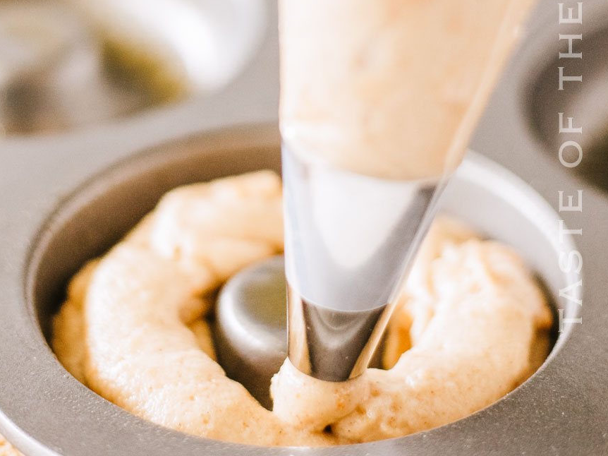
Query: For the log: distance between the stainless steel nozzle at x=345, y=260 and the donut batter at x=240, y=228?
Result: It's about 3.0 inches.
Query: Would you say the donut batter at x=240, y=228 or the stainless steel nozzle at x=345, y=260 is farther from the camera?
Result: The donut batter is deeper.
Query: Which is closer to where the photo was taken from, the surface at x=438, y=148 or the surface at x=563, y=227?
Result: The surface at x=438, y=148 is nearer the lens.
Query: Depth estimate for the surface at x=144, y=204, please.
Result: About 14.2 inches.
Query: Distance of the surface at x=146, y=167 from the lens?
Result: Roughly 14.0 inches.
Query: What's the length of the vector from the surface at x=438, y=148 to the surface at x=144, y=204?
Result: Approximately 4.8 inches.
